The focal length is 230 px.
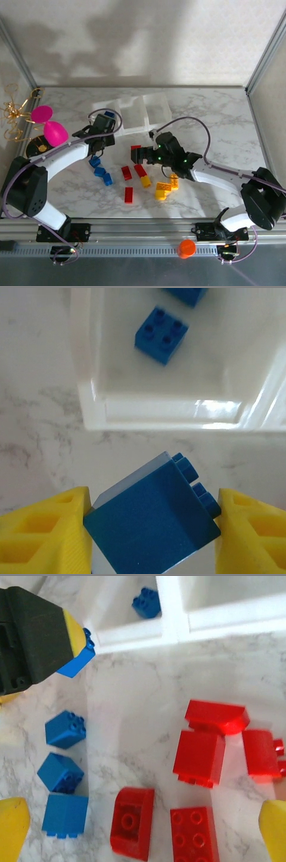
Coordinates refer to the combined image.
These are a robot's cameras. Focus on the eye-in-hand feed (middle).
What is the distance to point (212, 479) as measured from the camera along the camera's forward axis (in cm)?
18.9

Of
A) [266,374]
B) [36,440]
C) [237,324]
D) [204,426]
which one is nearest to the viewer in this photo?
[266,374]

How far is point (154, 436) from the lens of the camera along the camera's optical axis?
7.53 inches

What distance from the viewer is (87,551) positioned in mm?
73

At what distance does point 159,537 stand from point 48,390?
153 mm

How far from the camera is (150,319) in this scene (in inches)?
7.12

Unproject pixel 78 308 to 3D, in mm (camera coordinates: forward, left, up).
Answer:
(119, 33, 63)

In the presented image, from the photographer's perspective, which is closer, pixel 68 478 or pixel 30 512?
pixel 30 512

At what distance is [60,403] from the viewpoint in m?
0.190

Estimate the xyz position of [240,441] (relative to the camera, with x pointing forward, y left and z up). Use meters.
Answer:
(0.195, -0.083, -0.009)

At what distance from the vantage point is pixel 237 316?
0.683 ft

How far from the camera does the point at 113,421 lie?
0.157m

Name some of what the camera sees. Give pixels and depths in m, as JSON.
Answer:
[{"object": "blue lego", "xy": [152, 526], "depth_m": 0.083}]

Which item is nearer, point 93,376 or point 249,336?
point 93,376

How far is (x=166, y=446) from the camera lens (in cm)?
19.1

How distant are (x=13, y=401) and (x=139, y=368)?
104mm

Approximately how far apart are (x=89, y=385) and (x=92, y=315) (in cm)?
3.7

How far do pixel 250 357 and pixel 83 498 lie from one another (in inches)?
5.57
